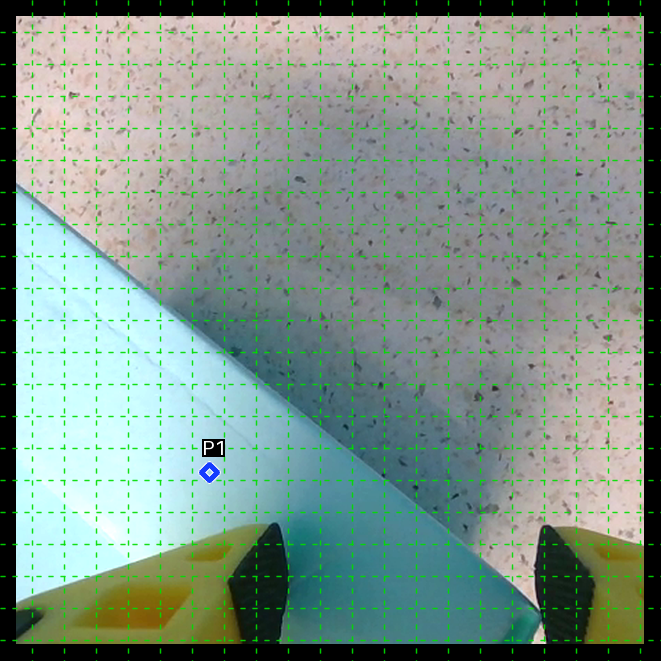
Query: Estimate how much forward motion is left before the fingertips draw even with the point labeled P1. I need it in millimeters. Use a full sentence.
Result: In the gripper's forward direction, the gap from the tips to the point labeled P1 measures 11 millimetres.
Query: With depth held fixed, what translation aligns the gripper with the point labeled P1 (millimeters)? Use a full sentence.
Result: The lateral and vertical move bringing the gripper in line with the point labeled P1 is 37 millimetres left and 9 millimetres up.
